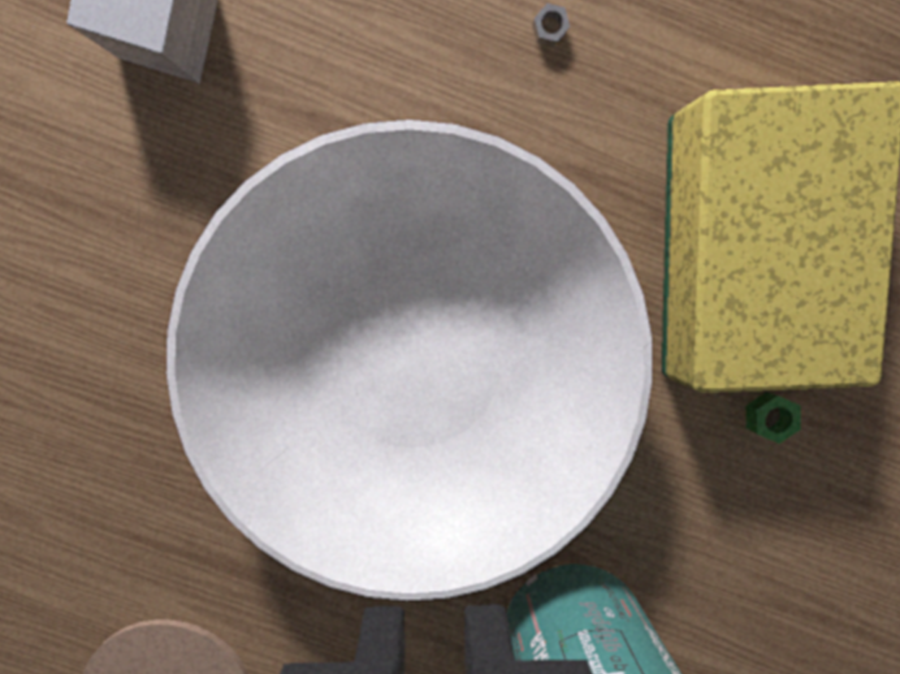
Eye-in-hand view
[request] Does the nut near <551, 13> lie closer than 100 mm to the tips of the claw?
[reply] no
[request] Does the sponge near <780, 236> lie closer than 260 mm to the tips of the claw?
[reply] yes
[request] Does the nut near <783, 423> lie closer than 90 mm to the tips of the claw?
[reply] no
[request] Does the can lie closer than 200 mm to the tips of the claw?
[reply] yes
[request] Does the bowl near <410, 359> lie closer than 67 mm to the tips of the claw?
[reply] no
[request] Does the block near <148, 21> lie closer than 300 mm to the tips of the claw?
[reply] yes
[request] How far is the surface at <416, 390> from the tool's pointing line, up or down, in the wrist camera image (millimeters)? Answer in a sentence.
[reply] Moving 20 mm up aligns it.
